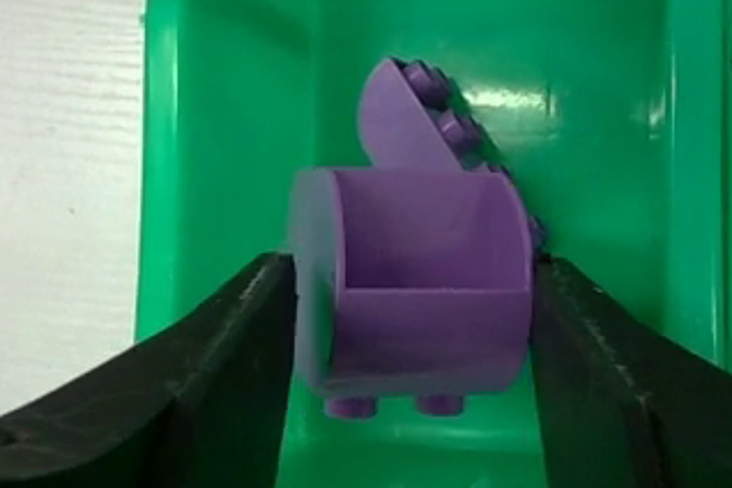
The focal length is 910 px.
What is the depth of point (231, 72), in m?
0.215
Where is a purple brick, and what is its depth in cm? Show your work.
Pixel: (413, 284)
Endpoints: (410, 171), (410, 394)
Span in the image = 394 − 171 = 223 px
Real span ≈ 3.7 cm
Depth = focal length × real span / span in the image = 910 × 3.7 / 223 = 15.1 cm
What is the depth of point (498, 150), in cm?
25.3
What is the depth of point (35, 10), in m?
0.295
